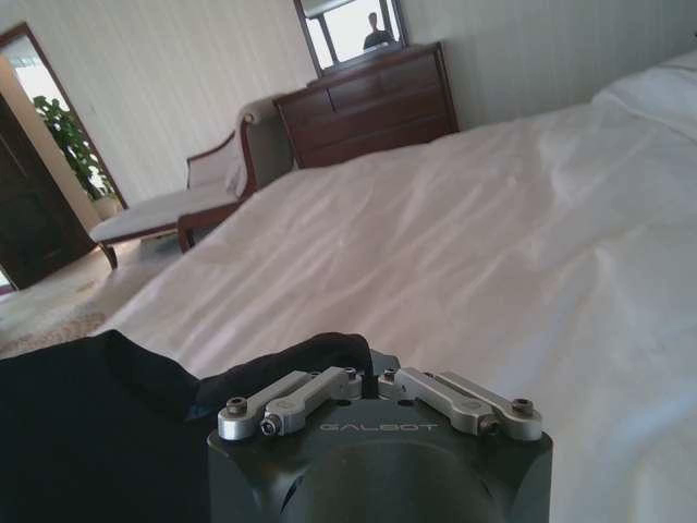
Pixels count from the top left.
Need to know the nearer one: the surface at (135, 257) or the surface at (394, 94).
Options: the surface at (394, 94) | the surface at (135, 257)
the surface at (394, 94)
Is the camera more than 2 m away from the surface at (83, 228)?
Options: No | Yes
Yes
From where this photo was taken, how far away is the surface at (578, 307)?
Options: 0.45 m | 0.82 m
0.45 m
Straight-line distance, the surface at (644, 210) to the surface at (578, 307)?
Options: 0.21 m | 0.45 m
0.21 m
